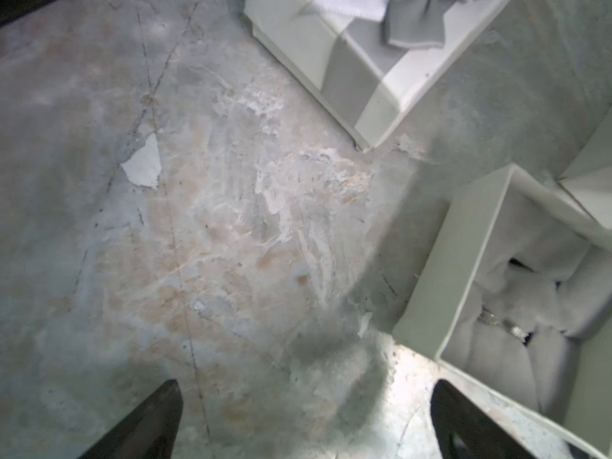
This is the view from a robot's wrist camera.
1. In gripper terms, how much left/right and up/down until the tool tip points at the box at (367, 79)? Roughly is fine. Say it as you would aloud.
One inch right, four inches up.
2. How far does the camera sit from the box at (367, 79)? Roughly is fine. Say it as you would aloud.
Three inches.
